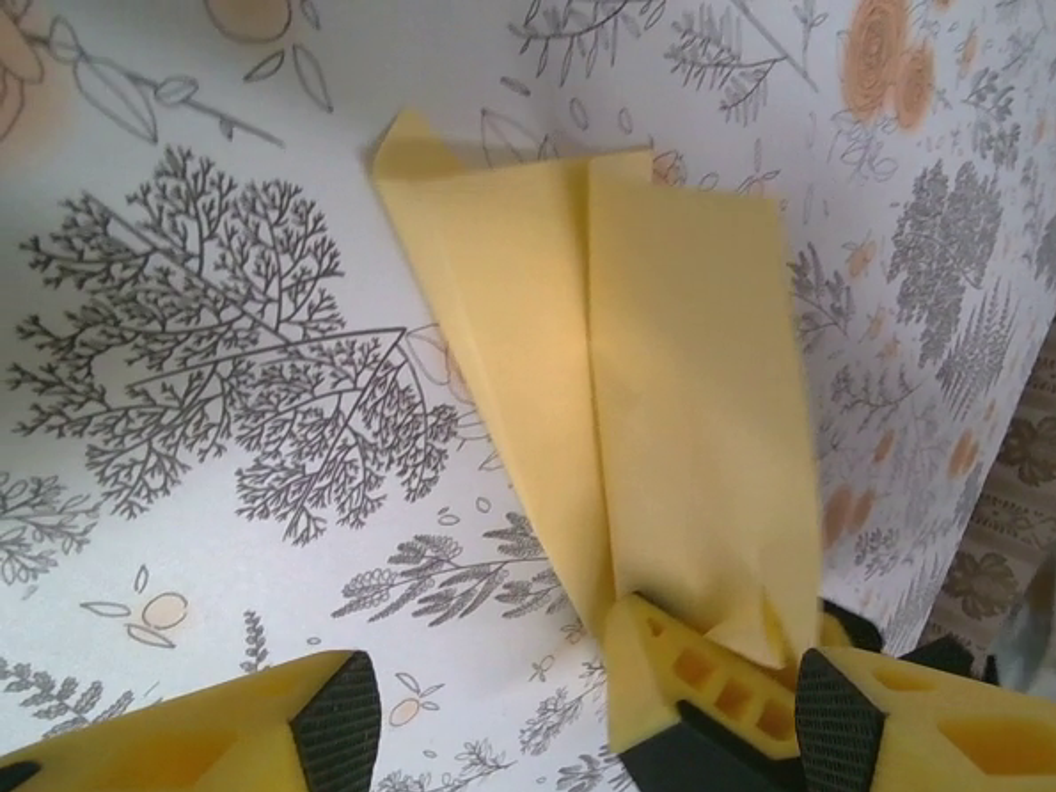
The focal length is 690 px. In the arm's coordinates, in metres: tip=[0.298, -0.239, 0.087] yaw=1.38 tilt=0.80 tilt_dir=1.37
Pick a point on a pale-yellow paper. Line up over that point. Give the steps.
Pale-yellow paper: at (700, 498)
Where the gripper would land: (325, 491)
Gap right in the image ≈ 0.070 m
Gap up in the image ≈ -0.016 m
Image right, in the arm's axes = (cos(yaw), sin(yaw)) = (cos(1.38), sin(1.38)) = (0.190, 0.982)
Image up, in the arm's axes = (-sin(yaw), cos(yaw)) = (-0.982, 0.190)
Move = gap right × image right + gap up × image up = 0.070 × (0.190, 0.982) + (-0.016) × (-0.982, 0.190) = (0.029, 0.066) m
Target = tip + move = (0.298, -0.239) + (0.029, 0.066) = (0.327, -0.173) m
Distance to move = √(0.029² + 0.066²) = 0.072 m
Lined up already (within 0.02 m)? 0.072 ≥ 0.02, so no
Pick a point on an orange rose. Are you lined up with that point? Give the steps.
Orange rose: at (916, 71)
Where the gripper would land: (325, 491)
Gap right in the image ≈ 0.253 m
Gap up in the image ≈ 0.076 m
Image right, in the arm's axes = (cos(yaw), sin(yaw)) = (cos(1.38), sin(1.38)) = (0.190, 0.982)
Image up, in the arm's axes = (-sin(yaw), cos(yaw)) = (-0.982, 0.190)
Move = gap right × image right + gap up × image up = 0.253 × (0.190, 0.982) + 0.076 × (-0.982, 0.190) = (-0.027, 0.263) m
Target = tip + move = (0.298, -0.239) + (-0.027, 0.263) = (0.271, 0.024) m
Distance to move = √((-0.027)² + 0.263²) = 0.264 m
Lined up (within 0.02 m)? 0.264 ≥ 0.02, so no
